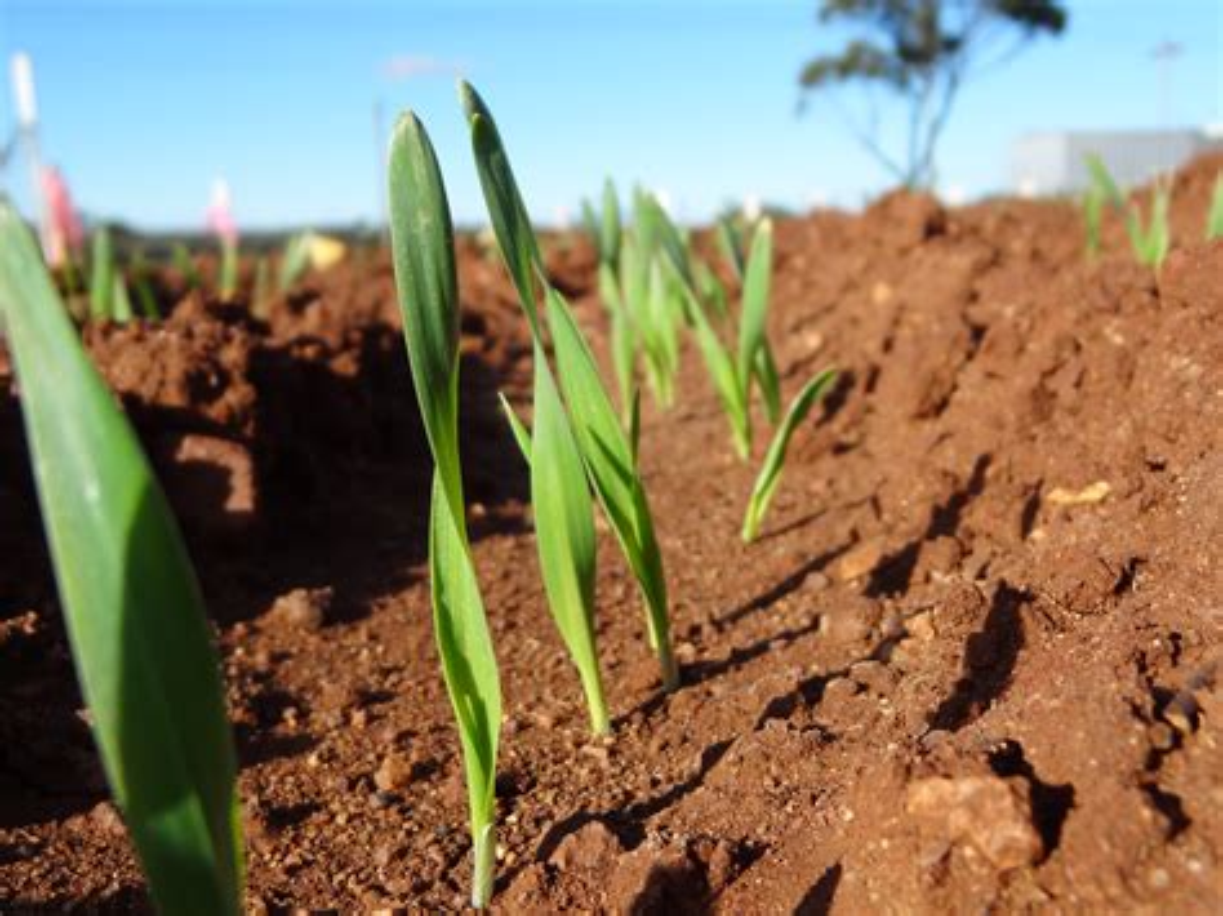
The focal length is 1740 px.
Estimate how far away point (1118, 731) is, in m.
0.229
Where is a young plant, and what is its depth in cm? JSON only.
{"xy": [445, 517], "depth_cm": 24.9}
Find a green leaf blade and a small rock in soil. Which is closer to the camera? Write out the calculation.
Green leaf blade: pixel (566, 535), depth ≈ 28.3 cm
Small rock in soil: pixel (979, 816), depth ≈ 22.5 cm
Depths: 22.5 < 28.3
Closer to the camera: small rock in soil
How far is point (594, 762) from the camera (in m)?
0.293
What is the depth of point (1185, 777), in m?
0.224
